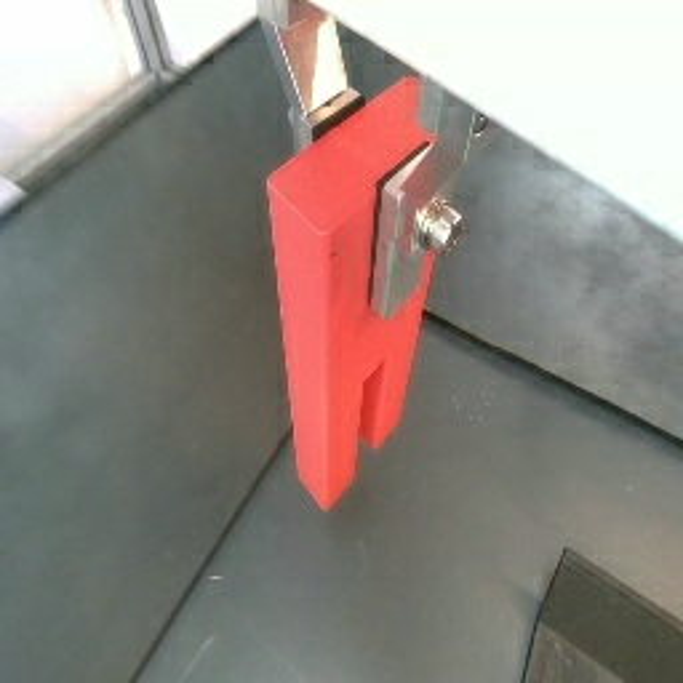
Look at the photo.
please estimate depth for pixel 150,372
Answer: Its depth is about 29.0cm.
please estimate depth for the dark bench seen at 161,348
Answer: Its depth is about 29.6cm.
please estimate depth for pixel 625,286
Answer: Its depth is about 32.7cm.
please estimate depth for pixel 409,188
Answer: Its depth is about 11.4cm.
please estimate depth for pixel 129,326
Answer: Its depth is about 28.5cm.
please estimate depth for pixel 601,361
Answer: Its depth is about 33.4cm.
